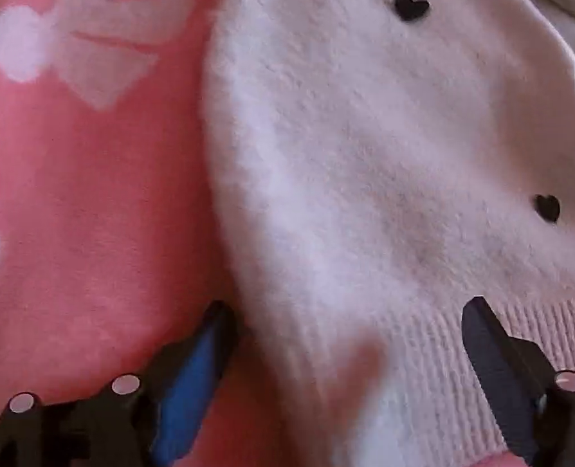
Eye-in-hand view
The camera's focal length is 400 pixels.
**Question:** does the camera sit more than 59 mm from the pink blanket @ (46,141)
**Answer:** Yes

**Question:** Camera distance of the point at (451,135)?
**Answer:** Somewhere near 156 mm.

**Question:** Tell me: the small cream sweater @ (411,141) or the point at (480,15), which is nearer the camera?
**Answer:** The closer one is the small cream sweater @ (411,141).

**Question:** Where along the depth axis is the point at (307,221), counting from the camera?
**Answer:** It's 133 mm away.

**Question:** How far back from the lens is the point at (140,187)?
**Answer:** Roughly 143 mm from the viewpoint.

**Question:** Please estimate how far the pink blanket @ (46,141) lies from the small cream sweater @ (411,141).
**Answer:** It comes to 154 mm.

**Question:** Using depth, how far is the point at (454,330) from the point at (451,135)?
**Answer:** Straight line: 83 mm.

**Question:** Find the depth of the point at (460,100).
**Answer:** Somewhere near 162 mm.

